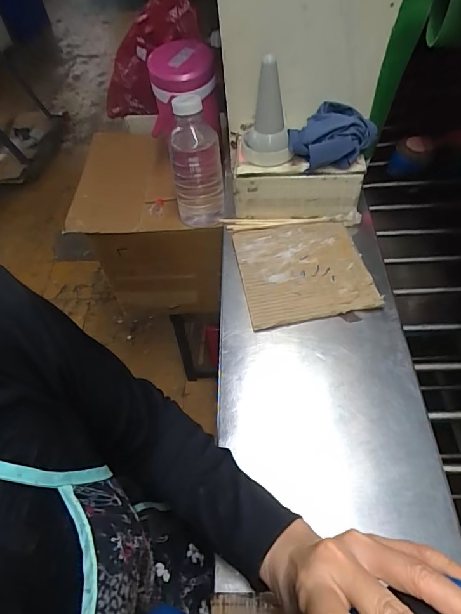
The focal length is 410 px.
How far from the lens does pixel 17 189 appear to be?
207.8 centimetres

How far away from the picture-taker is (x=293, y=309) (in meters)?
0.55

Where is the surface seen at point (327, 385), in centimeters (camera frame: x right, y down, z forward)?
(11.6, 9.4, 48.5)

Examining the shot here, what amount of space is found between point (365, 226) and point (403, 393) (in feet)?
0.94

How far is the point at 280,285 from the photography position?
1.903ft

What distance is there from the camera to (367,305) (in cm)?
54.9

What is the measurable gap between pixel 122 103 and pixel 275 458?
2.872 feet

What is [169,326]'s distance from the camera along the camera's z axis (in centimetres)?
152.4

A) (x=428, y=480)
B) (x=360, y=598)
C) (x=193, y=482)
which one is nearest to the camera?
(x=360, y=598)

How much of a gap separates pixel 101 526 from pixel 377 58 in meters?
0.88

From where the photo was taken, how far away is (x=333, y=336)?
0.53 metres

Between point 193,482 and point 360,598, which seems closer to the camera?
point 360,598

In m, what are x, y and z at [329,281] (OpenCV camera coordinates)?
(0.139, -0.036, 0.574)

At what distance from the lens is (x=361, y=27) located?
26.88 inches

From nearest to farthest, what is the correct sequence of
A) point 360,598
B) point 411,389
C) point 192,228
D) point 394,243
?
point 360,598
point 411,389
point 394,243
point 192,228

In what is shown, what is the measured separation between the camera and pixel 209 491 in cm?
33.3

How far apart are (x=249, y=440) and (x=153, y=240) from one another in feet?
1.62

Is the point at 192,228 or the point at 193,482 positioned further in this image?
the point at 192,228

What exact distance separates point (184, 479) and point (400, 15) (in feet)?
2.17

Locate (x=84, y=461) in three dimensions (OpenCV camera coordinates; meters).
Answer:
(-0.090, 0.096, 0.253)

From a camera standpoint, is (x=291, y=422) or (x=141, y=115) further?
(x=141, y=115)

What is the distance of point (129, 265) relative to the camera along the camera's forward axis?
0.89m

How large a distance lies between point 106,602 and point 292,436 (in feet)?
0.93
